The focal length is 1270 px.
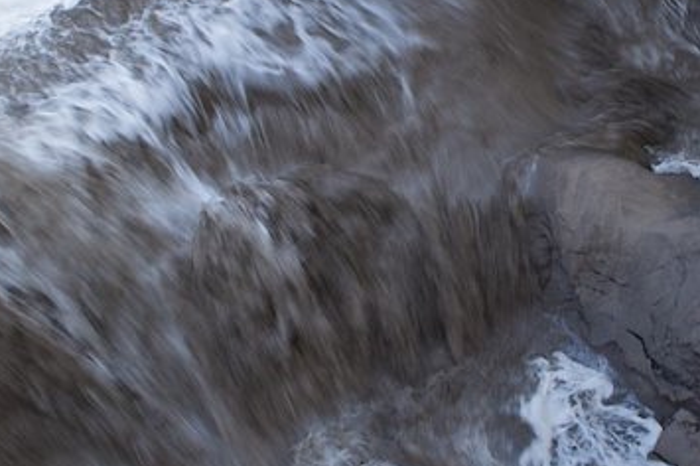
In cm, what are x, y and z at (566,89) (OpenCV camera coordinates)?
(75, -49, 441)

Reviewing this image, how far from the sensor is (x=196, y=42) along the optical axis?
159 inches

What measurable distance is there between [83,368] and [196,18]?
4.20 ft

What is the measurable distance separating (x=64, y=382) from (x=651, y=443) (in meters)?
1.73

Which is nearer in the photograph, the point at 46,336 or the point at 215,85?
the point at 46,336

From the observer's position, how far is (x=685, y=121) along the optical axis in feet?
14.7

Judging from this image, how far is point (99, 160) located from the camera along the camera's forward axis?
372 cm

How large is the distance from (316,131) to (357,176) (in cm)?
21

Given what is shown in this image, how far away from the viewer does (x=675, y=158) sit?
171 inches

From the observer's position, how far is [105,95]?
384 centimetres

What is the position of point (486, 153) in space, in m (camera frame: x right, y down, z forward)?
(0.44, -0.26, 4.12)

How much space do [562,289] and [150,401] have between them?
1.37m

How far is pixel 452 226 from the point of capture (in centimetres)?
401

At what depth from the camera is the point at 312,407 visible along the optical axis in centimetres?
378

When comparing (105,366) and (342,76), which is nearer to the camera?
(105,366)

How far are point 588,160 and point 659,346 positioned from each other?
2.06 feet

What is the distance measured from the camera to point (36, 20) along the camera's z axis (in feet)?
13.4

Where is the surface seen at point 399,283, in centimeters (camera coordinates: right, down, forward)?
(15, 15, 391)

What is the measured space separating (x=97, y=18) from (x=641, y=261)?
1875mm

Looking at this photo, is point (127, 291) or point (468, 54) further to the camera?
point (468, 54)

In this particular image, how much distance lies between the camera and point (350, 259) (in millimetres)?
3854
